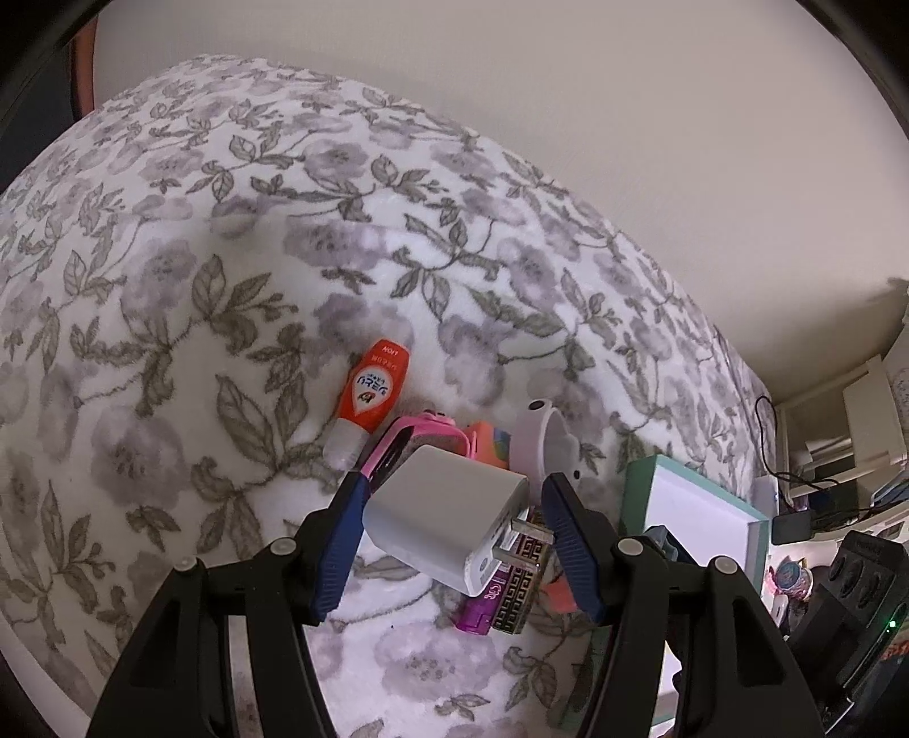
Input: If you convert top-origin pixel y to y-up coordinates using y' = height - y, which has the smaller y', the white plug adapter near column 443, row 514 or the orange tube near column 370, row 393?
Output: The white plug adapter.
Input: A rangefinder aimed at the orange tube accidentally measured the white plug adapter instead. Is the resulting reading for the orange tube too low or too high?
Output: Too low.
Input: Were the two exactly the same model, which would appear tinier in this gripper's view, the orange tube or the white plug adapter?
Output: The orange tube.
